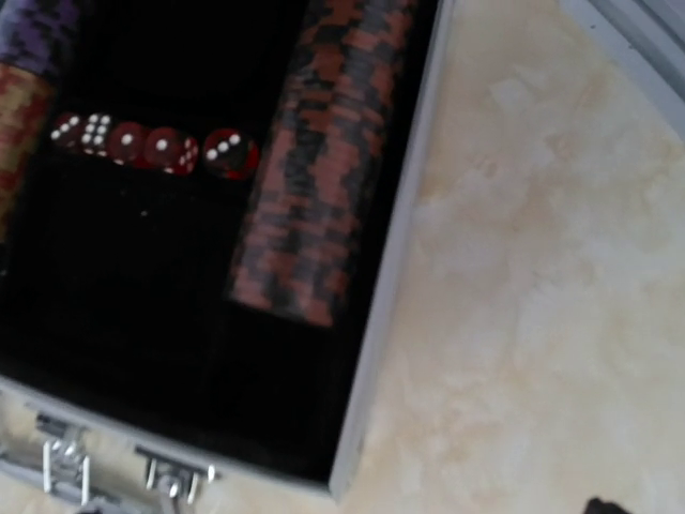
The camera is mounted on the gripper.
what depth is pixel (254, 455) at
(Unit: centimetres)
~15.7 cm
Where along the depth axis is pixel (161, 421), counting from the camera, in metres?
~0.165 m
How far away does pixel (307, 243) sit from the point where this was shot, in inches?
~6.2 in
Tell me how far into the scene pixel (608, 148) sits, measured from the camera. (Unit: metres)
~0.192 m
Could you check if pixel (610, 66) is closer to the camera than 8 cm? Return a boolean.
false
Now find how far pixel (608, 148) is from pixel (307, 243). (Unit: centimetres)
~12.3 cm
